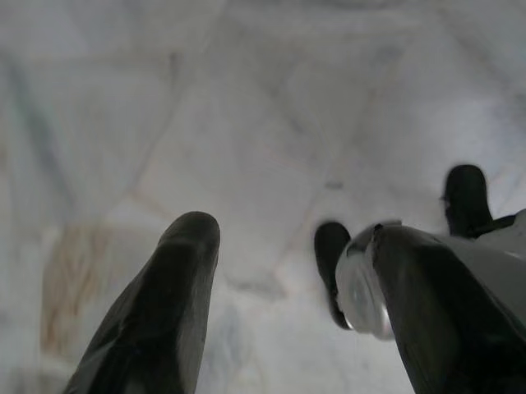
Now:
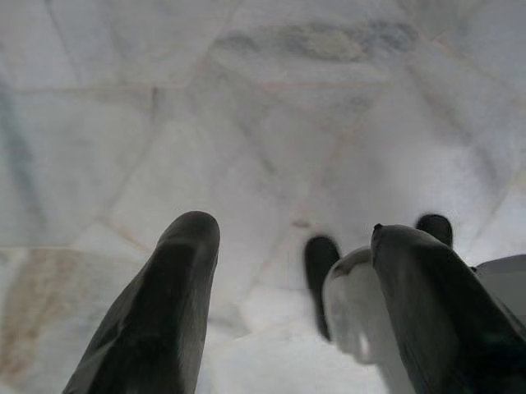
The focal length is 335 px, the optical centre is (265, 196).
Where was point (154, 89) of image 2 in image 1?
[172, 53]
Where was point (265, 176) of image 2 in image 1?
[293, 138]
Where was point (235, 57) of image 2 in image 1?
[254, 12]
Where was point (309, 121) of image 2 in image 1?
[337, 77]
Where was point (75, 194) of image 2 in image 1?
[100, 170]
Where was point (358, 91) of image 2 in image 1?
[387, 41]
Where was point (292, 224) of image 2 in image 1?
[323, 186]
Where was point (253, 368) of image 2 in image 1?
[292, 330]
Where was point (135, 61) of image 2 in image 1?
[148, 24]
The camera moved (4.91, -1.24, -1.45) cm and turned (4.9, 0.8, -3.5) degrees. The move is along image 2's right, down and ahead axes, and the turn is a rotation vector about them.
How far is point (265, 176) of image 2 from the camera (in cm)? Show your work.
Same point in image 1: (293, 138)
Lens distortion: small
Without the rotation = (293, 138) rotated by (-4.9, -0.8, 3.5) degrees = (291, 169)
Disparity in x = 291 - 265 = 26 px
Pixels from centre = 291 - 265 = 26 px
Depth = (focal length * move right - pixels from centre * move ahead) / disparity = (335 * 4.91 - 26 * (-1.45)) / 26 = (1644.85 - (-37.7)) / 26 = 1682.55 / 26 = 64.7 cm
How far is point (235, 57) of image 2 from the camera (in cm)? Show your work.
Same point in image 1: (254, 12)
Lens distortion: small
Without the rotation = (254, 12) rotated by (-4.9, -0.8, 3.5) degrees = (260, 47)
Disparity in x = 260 - 235 = 25 px
Pixels from centre = 260 - 265 = -5 px
Depth = (focal length * move right - pixels from centre * move ahead) / disparity = (335 * 4.91 - (-5) * (-1.45)) / 25 = (1644.85 - 7.25) / 25 = 1637.6 / 25 = 65.5 cm
